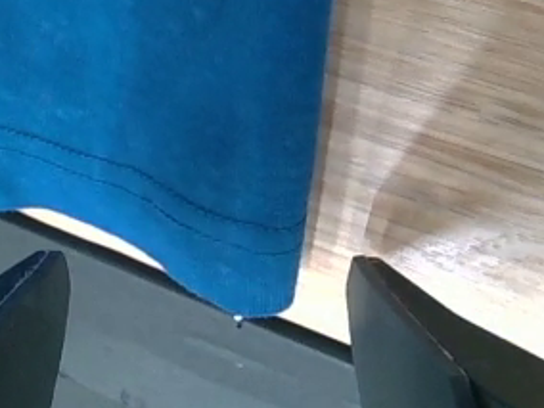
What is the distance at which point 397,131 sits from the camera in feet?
0.440

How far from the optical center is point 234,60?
0.131 metres

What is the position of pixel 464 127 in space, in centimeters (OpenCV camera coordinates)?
(3.2, -1.3, 12.9)

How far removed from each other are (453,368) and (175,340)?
124 mm

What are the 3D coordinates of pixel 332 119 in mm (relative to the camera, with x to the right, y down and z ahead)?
(11, -15, 138)

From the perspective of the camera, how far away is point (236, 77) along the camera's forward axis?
133 millimetres

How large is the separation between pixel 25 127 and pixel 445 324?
103 millimetres

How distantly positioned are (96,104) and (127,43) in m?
0.019

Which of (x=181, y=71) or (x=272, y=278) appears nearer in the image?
(x=181, y=71)

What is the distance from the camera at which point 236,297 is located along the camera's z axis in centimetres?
16.5

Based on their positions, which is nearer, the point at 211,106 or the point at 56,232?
the point at 211,106

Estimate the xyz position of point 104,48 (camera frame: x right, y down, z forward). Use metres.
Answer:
(-0.032, -0.030, 0.142)

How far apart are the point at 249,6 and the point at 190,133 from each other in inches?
1.27

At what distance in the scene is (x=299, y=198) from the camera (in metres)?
0.146

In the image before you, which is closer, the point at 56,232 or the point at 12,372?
the point at 12,372

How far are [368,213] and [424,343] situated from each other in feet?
0.174

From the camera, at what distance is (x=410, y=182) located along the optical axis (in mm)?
141

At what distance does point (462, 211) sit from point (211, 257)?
0.174 feet

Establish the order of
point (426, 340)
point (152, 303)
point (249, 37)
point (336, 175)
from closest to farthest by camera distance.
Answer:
point (426, 340) → point (249, 37) → point (336, 175) → point (152, 303)

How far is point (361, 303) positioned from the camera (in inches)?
5.48

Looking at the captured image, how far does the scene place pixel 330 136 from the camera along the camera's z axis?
0.141 metres

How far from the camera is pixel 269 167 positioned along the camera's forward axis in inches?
5.65

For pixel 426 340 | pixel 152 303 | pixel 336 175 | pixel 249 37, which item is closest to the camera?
pixel 426 340
